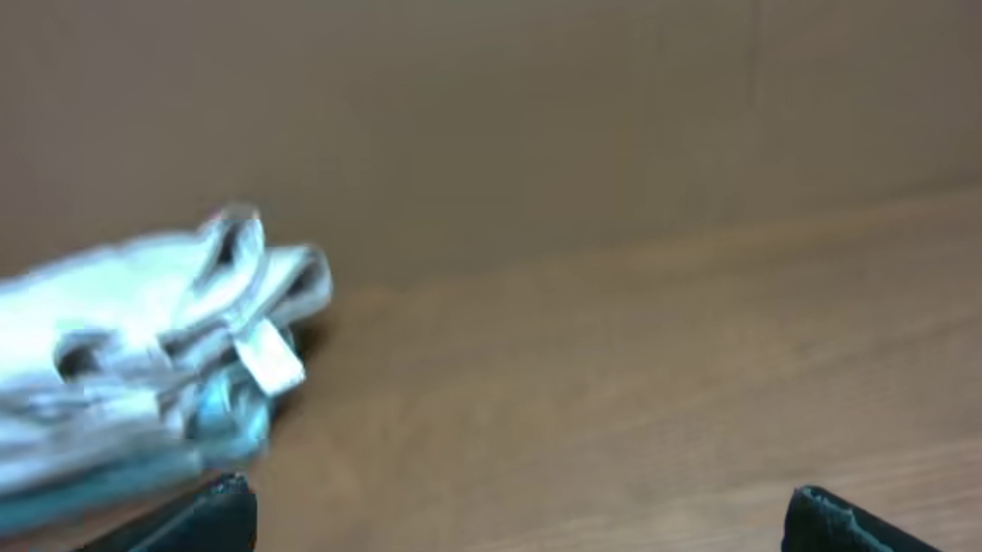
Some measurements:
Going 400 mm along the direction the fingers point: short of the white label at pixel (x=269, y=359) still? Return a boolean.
false
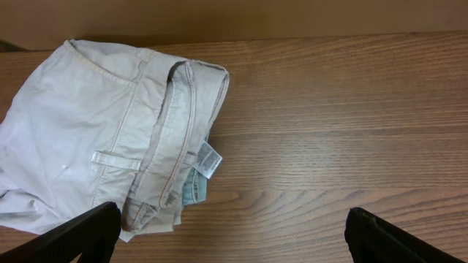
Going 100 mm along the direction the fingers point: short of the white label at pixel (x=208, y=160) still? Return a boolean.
true
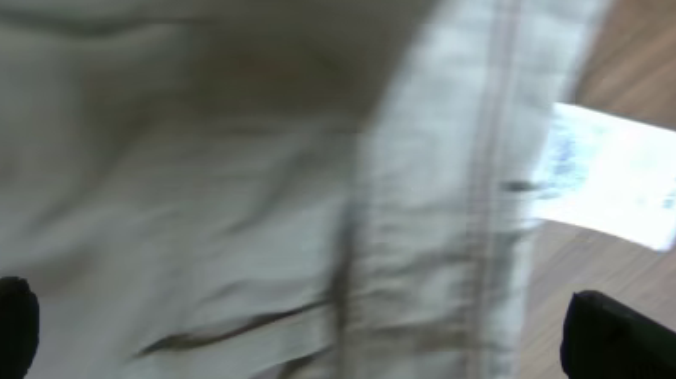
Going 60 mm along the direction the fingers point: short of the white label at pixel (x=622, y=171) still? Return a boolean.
true
